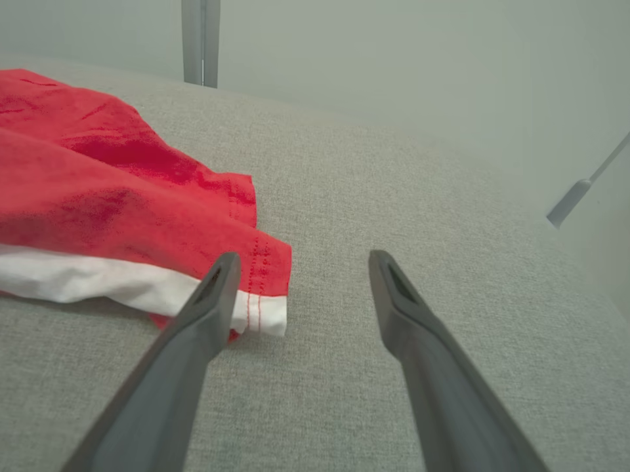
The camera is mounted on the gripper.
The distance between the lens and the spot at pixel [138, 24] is 59.1 centimeters.
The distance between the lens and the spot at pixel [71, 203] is 13.4 centimeters.
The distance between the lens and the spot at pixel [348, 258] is 22.1 centimeters.
